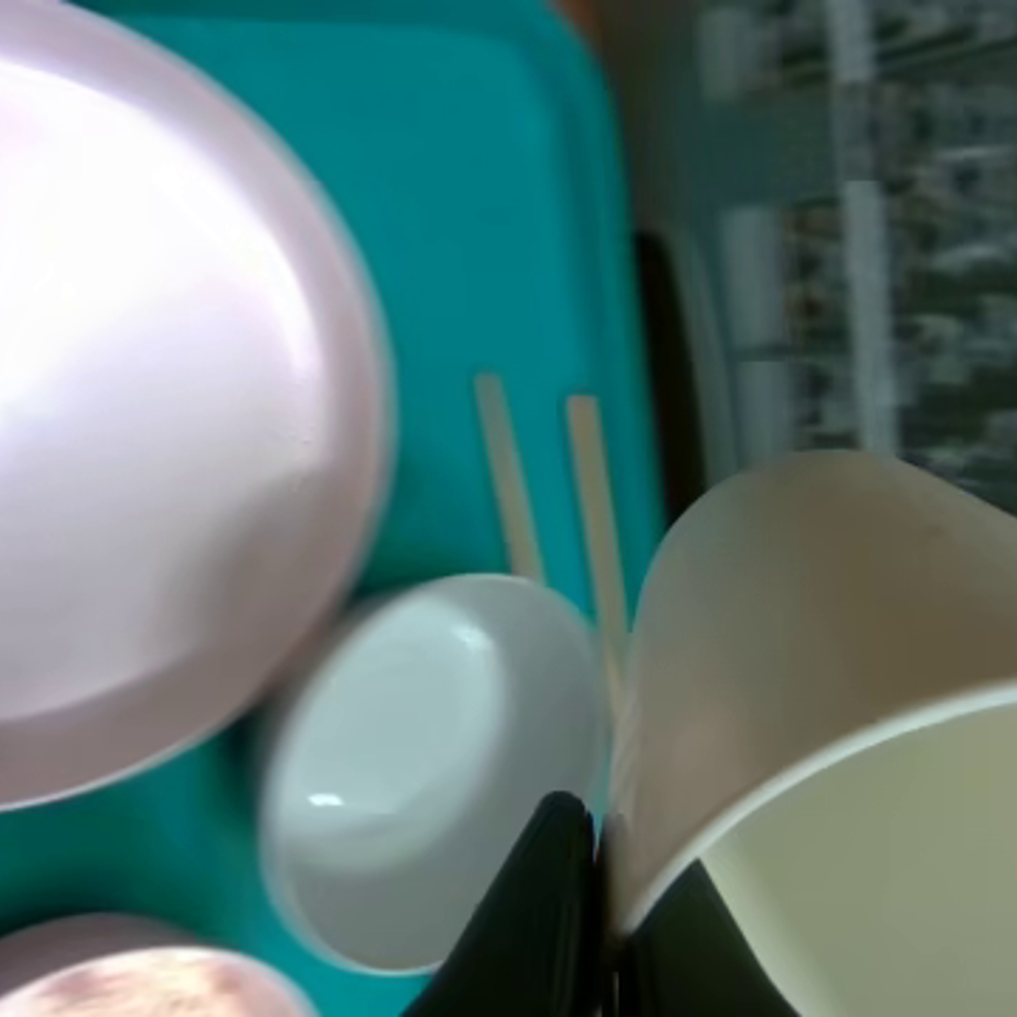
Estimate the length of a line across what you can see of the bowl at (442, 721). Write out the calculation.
Actual size ≈ 12.2 cm
Edge pixels: (277, 907), (575, 614)
Size in the image = √((575 - 277)² + (907 - 614)²) = 418 px
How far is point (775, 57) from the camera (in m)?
0.29
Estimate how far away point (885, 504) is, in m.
0.12
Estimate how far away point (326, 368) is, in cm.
26.5
